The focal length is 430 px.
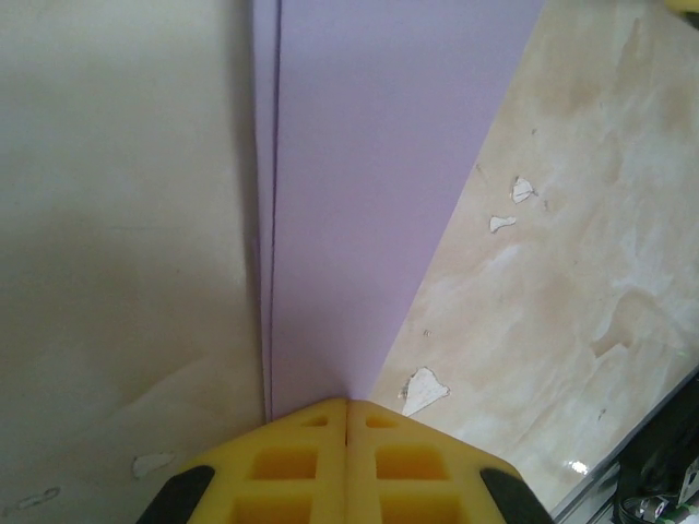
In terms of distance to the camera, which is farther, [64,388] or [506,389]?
[506,389]

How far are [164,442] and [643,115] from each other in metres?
0.159

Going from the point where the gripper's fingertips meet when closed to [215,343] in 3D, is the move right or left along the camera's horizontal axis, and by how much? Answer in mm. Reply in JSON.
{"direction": "left", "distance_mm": 22}

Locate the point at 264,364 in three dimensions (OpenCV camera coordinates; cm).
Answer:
(-1.4, 1.8, 7.9)

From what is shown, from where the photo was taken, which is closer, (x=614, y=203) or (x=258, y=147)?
(x=258, y=147)

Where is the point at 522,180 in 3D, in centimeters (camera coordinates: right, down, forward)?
(4.5, -2.1, 10.8)

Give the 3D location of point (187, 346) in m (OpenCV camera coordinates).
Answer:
(-0.026, 0.013, 0.071)

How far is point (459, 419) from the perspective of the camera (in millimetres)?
121

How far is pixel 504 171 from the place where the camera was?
10.3 centimetres

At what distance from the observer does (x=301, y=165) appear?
0.070 m

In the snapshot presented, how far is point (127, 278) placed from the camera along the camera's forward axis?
0.063m

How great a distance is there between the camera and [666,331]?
0.655ft

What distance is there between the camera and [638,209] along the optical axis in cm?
14.9

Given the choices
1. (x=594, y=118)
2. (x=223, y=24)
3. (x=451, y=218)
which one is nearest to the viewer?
(x=223, y=24)

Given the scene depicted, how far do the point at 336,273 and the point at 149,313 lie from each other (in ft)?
0.108

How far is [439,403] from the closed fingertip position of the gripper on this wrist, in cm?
3.2

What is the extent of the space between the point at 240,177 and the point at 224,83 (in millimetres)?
14

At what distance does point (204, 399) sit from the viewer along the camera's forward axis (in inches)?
2.95

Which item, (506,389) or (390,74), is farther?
(506,389)

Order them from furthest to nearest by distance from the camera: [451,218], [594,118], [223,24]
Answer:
[594,118]
[451,218]
[223,24]

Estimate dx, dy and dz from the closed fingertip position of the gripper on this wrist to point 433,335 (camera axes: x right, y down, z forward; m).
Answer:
(0.021, -0.017, 0.011)

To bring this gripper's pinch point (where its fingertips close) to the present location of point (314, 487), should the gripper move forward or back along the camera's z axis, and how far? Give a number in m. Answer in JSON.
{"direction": "back", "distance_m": 0.034}

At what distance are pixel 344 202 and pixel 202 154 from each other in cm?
2.6

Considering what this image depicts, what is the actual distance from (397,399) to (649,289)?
0.135 meters

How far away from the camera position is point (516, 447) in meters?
0.146

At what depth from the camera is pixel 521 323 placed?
0.126 metres

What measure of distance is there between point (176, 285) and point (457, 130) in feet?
0.207
